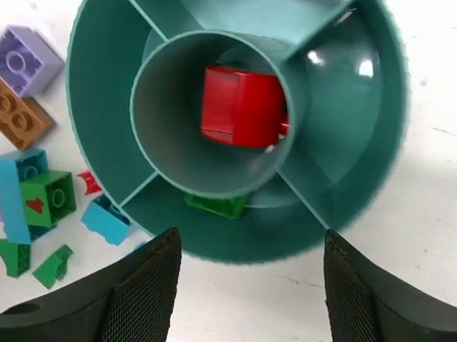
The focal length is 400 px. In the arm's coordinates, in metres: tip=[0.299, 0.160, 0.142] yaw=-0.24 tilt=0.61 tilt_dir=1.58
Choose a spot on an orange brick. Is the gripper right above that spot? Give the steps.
Orange brick: at (21, 119)
Going straight down, the gripper lands at: (290, 163)
Offset right in the picture: about -0.194 m
Offset up in the picture: about 0.027 m
Picture right, in the arm's axes = (cos(yaw), sin(yaw)) = (cos(-0.24), sin(-0.24)) = (0.971, -0.238)
Picture up, in the arm's axes = (-sin(yaw), cos(yaw)) = (0.238, 0.971)
Move = offset right * picture right + offset up * picture up = -0.194 * (0.971, -0.238) + 0.027 * (0.238, 0.971) = (-0.182, 0.072) m
Goal = tip + move = (0.299, 0.160) + (-0.182, 0.072) = (0.117, 0.232) m
Distance to move = sqrt((-0.182)^2 + 0.072^2) = 0.196 m
Lined up (within 0.02 m)? 0.196 >= 0.02, so no
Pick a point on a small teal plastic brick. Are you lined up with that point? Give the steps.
Small teal plastic brick: at (103, 219)
Going straight down, the gripper lands at: (290, 163)
Offset right in the picture: about -0.125 m
Offset up in the picture: about -0.038 m
Picture right, in the arm's axes = (cos(yaw), sin(yaw)) = (cos(-0.24), sin(-0.24)) = (0.971, -0.238)
Picture up, in the arm's axes = (-sin(yaw), cos(yaw)) = (0.238, 0.971)
Move = offset right * picture right + offset up * picture up = -0.125 * (0.971, -0.238) + (-0.038) * (0.238, 0.971) = (-0.130, -0.007) m
Goal = tip + move = (0.299, 0.160) + (-0.130, -0.007) = (0.169, 0.153) m
Distance to move = sqrt((-0.130)^2 + (-0.007)^2) = 0.130 m
Lined up (within 0.02 m)? 0.130 >= 0.02, so no
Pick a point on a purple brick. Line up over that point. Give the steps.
Purple brick: at (24, 61)
Going straight down, the gripper lands at: (290, 163)
Offset right in the picture: about -0.170 m
Offset up in the picture: about 0.065 m
Picture right, in the arm's axes = (cos(yaw), sin(yaw)) = (cos(-0.24), sin(-0.24)) = (0.971, -0.238)
Picture up, in the arm's axes = (-sin(yaw), cos(yaw)) = (0.238, 0.971)
Move = offset right * picture right + offset up * picture up = -0.170 * (0.971, -0.238) + 0.065 * (0.238, 0.971) = (-0.150, 0.104) m
Goal = tip + move = (0.299, 0.160) + (-0.150, 0.104) = (0.149, 0.264) m
Distance to move = sqrt((-0.150)^2 + 0.104^2) = 0.183 m
Lined up already (within 0.02 m)? 0.183 >= 0.02, so no
